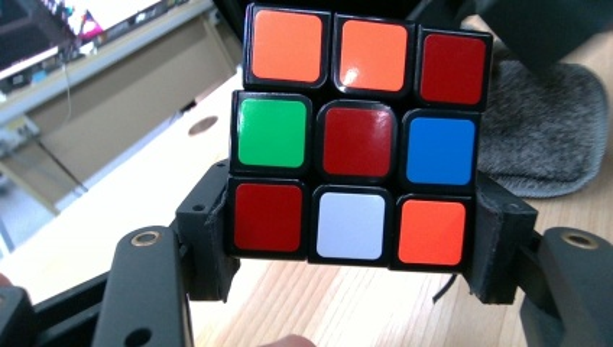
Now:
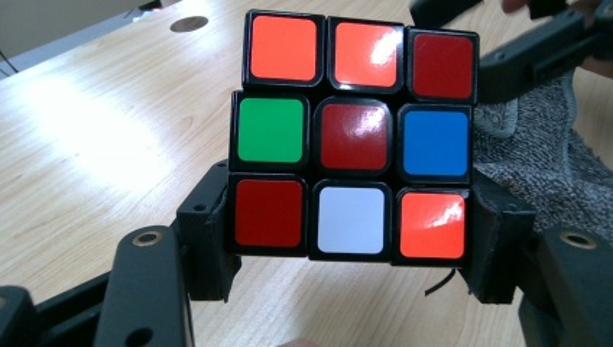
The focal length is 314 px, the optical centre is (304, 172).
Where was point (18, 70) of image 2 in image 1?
[88, 188]
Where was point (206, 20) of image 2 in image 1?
[216, 119]
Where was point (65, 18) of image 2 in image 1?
[122, 136]
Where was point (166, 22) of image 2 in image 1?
[188, 125]
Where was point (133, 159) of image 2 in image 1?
hidden
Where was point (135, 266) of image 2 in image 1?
on the gripper
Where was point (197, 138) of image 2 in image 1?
hidden
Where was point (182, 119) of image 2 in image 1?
hidden
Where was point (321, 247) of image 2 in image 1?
moved
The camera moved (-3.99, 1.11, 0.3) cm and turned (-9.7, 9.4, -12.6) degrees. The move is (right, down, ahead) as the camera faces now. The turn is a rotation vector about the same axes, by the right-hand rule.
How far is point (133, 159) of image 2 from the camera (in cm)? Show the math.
Match in image 1: hidden, so can't triangulate
Estimated depth ≈ 23.2 cm
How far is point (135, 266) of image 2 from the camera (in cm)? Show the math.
Match in image 1: it moves with the camera, so can't triangulate
Estimated depth ≈ 6.1 cm
